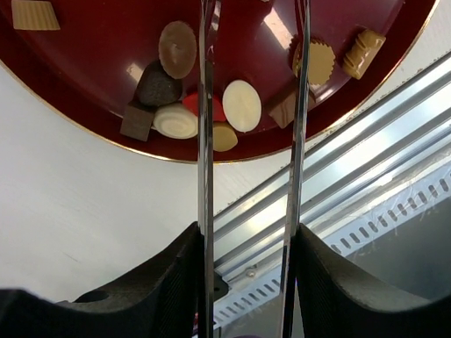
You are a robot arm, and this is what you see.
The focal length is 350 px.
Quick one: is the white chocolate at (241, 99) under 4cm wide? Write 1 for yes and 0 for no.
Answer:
1
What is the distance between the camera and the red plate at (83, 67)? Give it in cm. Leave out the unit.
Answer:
24.3
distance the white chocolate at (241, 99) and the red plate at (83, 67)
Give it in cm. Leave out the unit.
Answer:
11.5
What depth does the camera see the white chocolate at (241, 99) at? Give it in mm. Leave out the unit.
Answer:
247
